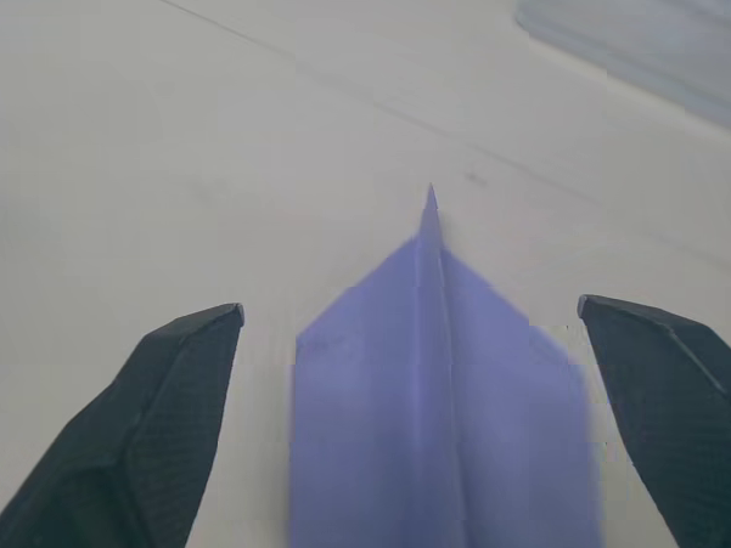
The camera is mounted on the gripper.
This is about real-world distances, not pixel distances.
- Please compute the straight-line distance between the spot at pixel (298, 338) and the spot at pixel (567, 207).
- 0.123 m
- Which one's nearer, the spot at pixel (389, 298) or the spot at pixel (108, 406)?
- The spot at pixel (108, 406)
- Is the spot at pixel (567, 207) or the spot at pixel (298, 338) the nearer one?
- The spot at pixel (298, 338)
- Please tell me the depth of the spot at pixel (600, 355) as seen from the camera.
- 0.092 m
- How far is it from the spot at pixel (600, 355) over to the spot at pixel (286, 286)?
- 0.093 m
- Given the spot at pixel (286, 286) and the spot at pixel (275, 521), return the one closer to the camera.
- The spot at pixel (275, 521)
